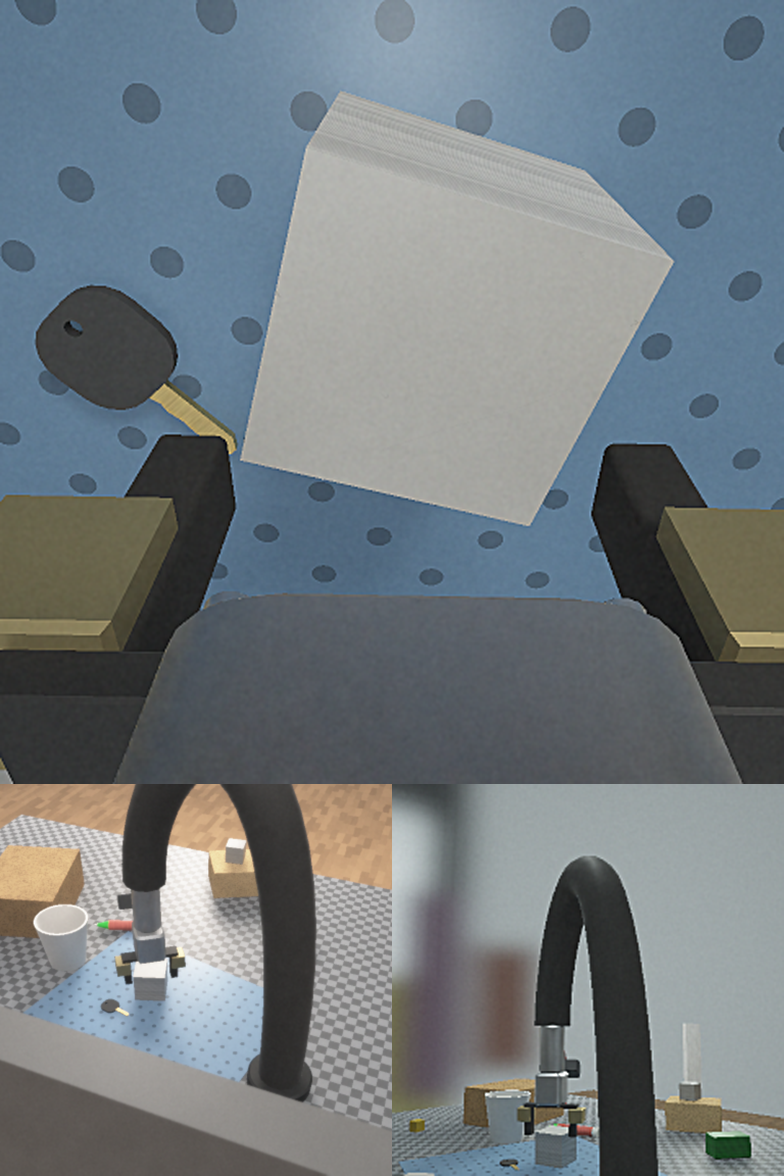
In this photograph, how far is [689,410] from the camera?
15.7cm

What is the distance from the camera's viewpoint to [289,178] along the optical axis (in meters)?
0.129

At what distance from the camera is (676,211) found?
0.131 metres

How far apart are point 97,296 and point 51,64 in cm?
4.4

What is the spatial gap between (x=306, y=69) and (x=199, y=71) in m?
0.019

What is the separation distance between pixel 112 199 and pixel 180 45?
34mm

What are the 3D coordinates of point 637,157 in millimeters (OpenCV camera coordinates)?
(48, -46, 126)

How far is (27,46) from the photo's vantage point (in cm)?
11.8

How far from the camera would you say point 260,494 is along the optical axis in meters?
0.173

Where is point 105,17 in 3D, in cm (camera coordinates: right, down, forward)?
(-5.0, -6.6, 11.5)

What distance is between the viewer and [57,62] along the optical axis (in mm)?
119

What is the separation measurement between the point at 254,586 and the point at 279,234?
0.108 meters

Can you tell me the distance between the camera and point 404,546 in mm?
183

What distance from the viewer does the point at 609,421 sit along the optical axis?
15.9 centimetres

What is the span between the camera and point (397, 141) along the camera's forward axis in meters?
0.097

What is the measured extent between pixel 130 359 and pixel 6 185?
0.137 ft

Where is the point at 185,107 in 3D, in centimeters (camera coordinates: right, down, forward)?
(-3.9, -5.3, 12.3)
